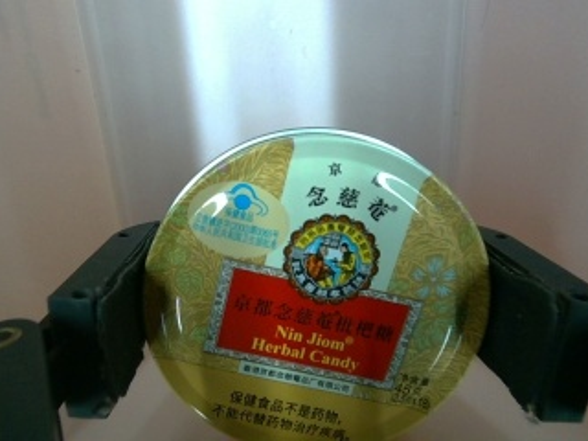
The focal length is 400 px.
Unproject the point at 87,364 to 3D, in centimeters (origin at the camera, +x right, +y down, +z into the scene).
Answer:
(-3.2, 2.2, 5.9)

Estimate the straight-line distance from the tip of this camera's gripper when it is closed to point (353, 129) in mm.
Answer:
69

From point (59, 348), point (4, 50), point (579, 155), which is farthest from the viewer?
point (579, 155)

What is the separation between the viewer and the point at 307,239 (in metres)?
0.07

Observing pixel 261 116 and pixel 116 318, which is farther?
pixel 261 116

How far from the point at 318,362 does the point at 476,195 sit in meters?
0.14

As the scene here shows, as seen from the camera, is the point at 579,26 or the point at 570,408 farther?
the point at 579,26

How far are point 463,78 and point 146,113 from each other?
4.89 inches

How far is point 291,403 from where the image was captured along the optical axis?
71 millimetres

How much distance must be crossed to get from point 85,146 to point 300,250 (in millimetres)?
129

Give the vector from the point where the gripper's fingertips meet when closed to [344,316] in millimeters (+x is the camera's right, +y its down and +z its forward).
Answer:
(7, 10, -44)

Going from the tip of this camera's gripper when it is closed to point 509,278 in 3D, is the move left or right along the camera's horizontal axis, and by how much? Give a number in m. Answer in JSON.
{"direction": "right", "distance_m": 0.036}

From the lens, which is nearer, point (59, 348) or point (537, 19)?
point (59, 348)

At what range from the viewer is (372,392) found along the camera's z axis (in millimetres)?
72

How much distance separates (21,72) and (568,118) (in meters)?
0.22

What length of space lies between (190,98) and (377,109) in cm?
7.4

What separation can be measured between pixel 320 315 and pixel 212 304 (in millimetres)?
18

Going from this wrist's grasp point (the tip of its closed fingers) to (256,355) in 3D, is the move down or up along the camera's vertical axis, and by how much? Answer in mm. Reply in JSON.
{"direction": "down", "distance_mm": 17}

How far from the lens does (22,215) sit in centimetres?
16.3

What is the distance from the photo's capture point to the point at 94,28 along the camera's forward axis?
0.14 m

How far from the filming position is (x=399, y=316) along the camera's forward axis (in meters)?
0.07

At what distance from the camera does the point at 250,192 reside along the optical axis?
6.3cm

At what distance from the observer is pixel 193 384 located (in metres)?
0.07

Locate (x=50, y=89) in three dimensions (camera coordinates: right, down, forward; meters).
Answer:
(-0.094, -0.051, 0.148)

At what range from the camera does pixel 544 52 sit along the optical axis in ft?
0.52

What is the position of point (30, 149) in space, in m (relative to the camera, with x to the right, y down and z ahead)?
(-0.107, -0.029, 0.155)

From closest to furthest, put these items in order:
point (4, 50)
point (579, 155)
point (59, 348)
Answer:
point (59, 348)
point (4, 50)
point (579, 155)
